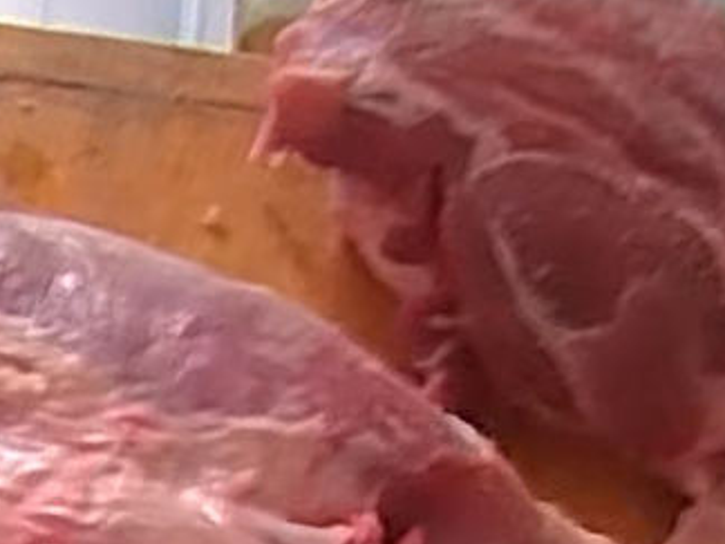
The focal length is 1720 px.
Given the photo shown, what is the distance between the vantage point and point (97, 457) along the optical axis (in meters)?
0.449

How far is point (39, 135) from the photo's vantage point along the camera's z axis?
62.8cm

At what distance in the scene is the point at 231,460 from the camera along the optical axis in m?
0.451

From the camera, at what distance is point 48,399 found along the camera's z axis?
1.524 feet

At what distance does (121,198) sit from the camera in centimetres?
62.1

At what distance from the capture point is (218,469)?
1.474ft

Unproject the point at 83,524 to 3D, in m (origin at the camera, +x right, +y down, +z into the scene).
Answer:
(-0.070, 0.063, 0.429)

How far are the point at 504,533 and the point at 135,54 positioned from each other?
0.850 feet

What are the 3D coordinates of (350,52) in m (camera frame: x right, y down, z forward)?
(-0.004, -0.074, 0.580)

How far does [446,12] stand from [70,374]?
0.200 meters

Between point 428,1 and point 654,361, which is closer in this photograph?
point 654,361

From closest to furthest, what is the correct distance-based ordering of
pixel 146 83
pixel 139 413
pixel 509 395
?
pixel 139 413 → pixel 509 395 → pixel 146 83

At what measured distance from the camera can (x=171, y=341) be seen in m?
0.477

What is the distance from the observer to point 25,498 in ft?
1.442

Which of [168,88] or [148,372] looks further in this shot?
[168,88]

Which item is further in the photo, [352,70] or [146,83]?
[146,83]

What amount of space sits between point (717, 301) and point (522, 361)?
6.2cm

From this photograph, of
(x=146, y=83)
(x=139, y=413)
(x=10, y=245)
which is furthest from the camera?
(x=146, y=83)

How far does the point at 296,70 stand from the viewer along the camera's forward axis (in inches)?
23.18

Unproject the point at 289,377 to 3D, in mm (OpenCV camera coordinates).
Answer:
(-20, 29, 470)

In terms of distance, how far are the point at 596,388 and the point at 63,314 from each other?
6.46 inches

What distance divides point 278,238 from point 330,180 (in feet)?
0.093

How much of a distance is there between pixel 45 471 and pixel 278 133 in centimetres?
19.3
